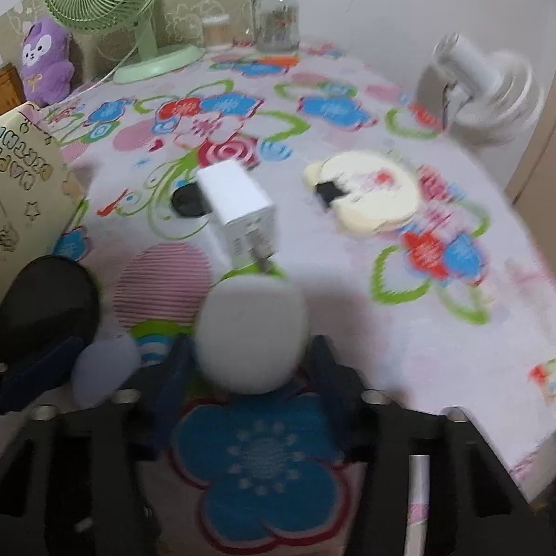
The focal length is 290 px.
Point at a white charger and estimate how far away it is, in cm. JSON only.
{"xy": [243, 211], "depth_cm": 12.7}
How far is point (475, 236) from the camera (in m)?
0.154
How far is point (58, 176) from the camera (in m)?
0.170
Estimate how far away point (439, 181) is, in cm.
18.6
